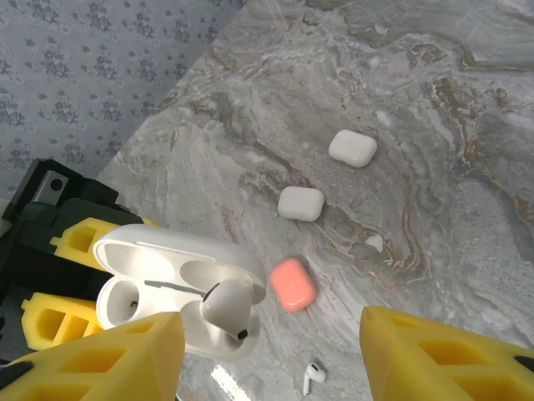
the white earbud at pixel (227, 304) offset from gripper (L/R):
Left: 13 mm.
